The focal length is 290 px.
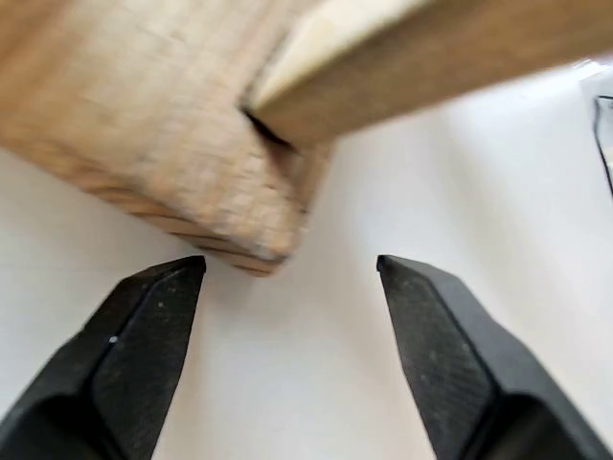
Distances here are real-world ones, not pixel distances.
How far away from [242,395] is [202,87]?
0.10 m

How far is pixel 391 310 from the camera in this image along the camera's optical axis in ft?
0.30

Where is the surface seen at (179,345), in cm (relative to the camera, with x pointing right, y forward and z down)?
(-3.3, 7.9, 2.7)

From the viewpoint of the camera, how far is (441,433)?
63 millimetres

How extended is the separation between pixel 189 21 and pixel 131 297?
71 mm

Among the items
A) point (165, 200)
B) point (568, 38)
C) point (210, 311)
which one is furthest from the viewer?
point (210, 311)

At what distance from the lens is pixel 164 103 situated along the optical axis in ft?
0.23

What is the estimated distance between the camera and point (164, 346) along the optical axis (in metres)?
0.07

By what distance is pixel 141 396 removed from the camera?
0.208 ft

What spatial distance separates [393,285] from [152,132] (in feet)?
0.25

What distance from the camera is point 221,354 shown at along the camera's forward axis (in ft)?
0.32

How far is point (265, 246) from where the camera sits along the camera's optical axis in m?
0.08

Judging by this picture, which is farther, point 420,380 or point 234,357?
point 234,357

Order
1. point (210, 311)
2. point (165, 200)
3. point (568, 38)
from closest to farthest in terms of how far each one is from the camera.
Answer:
point (568, 38) < point (165, 200) < point (210, 311)

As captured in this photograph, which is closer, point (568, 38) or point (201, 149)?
point (568, 38)

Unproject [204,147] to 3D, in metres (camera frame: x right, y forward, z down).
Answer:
(-0.024, 0.073, -0.025)

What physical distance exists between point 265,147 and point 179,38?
0.03 m

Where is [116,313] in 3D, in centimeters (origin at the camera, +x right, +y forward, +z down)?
(-3.9, 6.2, 1.4)

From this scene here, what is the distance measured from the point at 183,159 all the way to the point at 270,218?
2.7 cm

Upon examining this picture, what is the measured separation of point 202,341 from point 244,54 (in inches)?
3.48

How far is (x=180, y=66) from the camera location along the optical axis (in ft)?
0.24

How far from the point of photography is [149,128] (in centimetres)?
6.7
